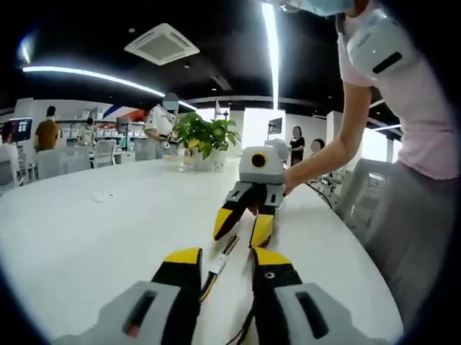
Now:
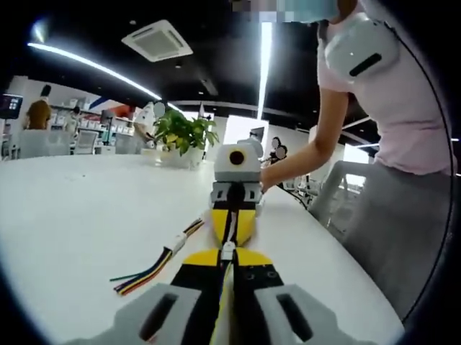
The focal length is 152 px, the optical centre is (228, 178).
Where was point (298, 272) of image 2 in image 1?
[323, 278]
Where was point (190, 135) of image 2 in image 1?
[211, 136]
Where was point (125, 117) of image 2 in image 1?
[141, 121]
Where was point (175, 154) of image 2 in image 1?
[198, 158]
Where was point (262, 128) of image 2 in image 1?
[280, 119]
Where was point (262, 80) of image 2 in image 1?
[274, 71]
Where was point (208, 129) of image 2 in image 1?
[228, 129]
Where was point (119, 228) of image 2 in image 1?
[160, 249]
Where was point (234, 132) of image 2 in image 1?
[252, 125]
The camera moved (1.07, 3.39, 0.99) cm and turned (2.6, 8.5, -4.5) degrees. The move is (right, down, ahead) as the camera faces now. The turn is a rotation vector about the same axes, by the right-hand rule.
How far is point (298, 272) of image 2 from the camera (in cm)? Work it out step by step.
In image 1: (323, 278)
Lens distortion: too large to triangulate
Depth by eye ≈ 12.5 cm
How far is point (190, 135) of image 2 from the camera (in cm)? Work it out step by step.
In image 1: (211, 136)
Lens distortion: small
With the camera's turn undone = (211, 136) rotated by (-2.6, -8.5, 4.5) degrees = (191, 140)
Parallax in y = 140 − 135 = 5 px, too small to triangulate
Depth by eye ≈ 75.5 cm
